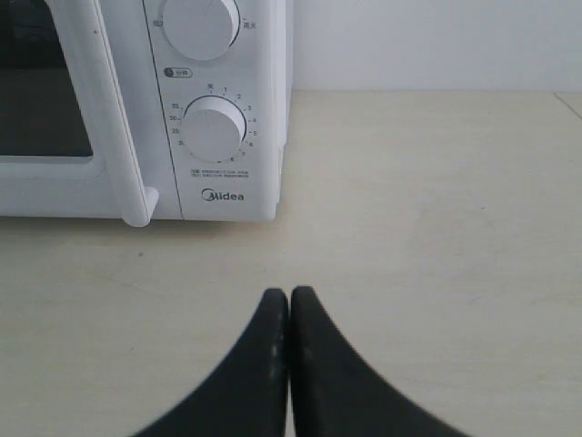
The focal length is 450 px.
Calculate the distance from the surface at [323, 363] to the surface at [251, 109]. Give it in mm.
262 millimeters.
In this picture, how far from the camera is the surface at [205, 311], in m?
0.33 meters.
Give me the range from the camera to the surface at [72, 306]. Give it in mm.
340 millimeters.
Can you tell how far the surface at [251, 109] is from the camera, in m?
0.32 meters.
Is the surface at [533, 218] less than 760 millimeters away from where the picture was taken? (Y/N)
Y.
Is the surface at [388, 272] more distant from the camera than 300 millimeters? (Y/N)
Y.
